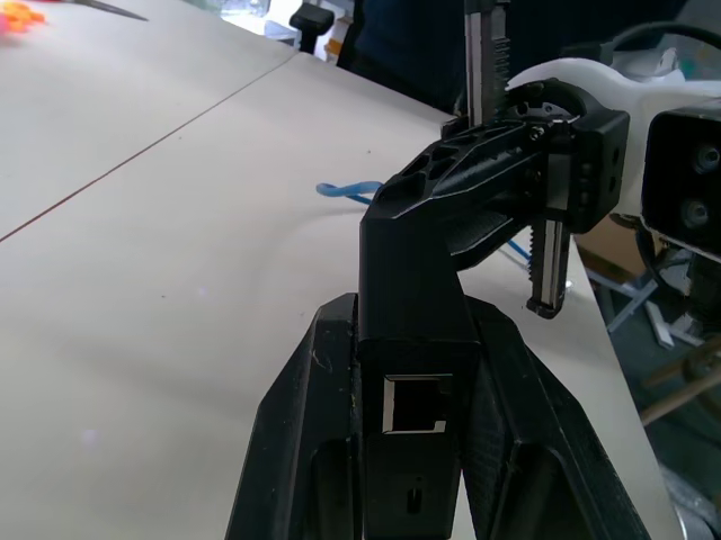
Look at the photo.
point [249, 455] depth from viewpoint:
0.060 m.
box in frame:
True.
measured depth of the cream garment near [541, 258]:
Cream garment not found.
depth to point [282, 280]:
0.264 m.
